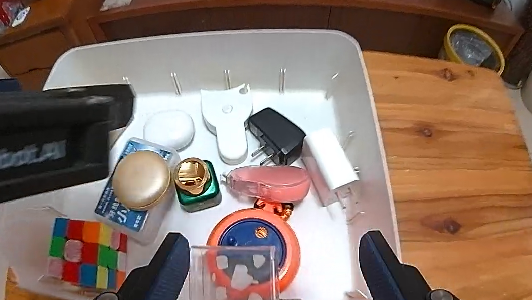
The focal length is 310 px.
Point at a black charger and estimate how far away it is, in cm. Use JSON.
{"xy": [276, 135], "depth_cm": 29.0}
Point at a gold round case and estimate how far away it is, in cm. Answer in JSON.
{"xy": [143, 178], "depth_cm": 24.1}
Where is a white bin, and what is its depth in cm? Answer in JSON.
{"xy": [371, 123], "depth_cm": 23.4}
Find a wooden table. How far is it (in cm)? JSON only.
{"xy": [462, 163], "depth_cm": 30.9}
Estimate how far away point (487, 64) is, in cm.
93.6
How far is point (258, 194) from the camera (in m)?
0.261
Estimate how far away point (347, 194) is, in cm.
27.8
